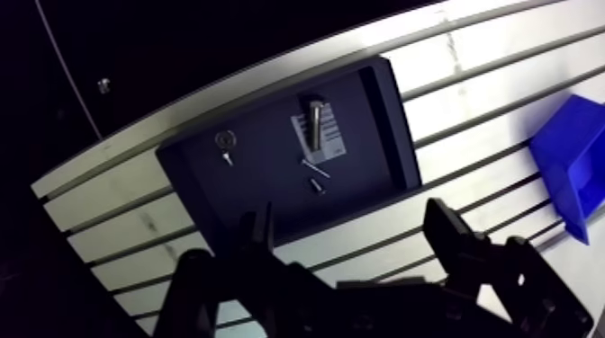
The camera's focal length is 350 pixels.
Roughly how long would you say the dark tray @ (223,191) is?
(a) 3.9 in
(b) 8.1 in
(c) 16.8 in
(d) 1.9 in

b

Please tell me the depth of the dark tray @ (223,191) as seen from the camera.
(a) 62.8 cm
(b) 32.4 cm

b

